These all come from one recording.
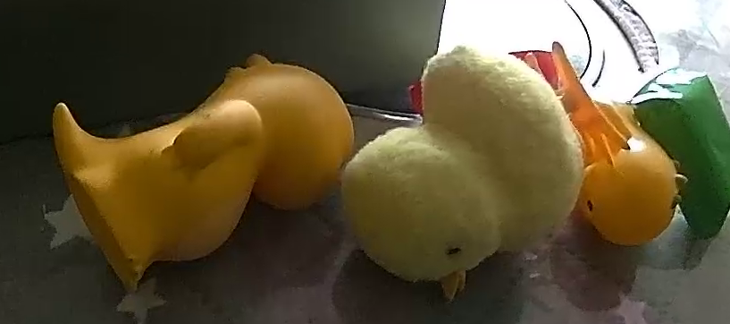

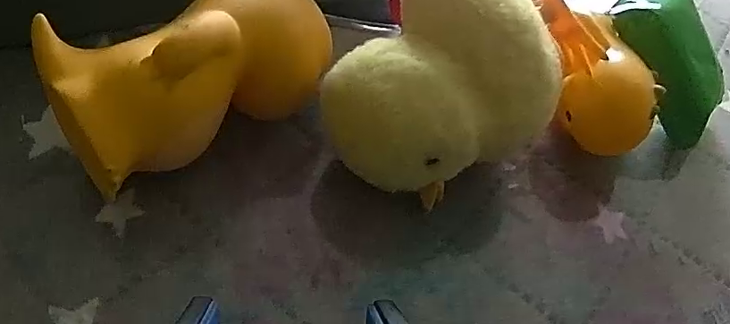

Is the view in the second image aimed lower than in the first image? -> yes
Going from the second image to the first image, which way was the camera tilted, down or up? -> up
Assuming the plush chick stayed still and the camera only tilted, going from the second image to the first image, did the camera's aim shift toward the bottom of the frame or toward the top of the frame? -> toward the top of the frame
